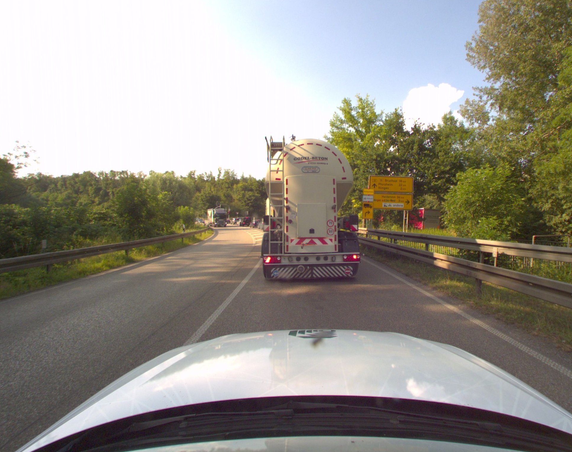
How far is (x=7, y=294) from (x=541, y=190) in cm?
2834

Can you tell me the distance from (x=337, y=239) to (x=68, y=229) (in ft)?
60.5

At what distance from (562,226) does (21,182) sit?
1487 inches

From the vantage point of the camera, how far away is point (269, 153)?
793 cm

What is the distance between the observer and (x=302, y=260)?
7.22 m

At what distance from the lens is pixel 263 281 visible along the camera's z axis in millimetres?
7348

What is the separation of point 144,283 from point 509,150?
3068 cm

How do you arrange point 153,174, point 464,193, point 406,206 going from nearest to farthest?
point 464,193 → point 406,206 → point 153,174

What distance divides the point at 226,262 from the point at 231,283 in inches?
160

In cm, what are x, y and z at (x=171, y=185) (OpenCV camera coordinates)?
(-1845, -660, 4841)

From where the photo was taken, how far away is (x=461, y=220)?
15220mm

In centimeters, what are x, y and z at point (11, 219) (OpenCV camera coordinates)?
(-1814, -46, 2070)

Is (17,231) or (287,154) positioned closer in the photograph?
(287,154)

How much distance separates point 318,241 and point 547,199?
23306mm

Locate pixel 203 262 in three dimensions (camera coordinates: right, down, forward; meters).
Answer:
(-3.07, 1.36, 11.19)

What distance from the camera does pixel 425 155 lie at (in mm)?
26005

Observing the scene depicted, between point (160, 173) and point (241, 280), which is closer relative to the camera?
point (241, 280)

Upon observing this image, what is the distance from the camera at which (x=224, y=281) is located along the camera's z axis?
753cm

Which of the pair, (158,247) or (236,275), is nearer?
(236,275)

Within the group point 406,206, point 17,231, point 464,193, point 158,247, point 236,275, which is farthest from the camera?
point 17,231

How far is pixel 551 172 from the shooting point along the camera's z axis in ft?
55.7

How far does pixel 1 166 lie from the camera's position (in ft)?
60.5

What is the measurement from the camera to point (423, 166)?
22.5 meters
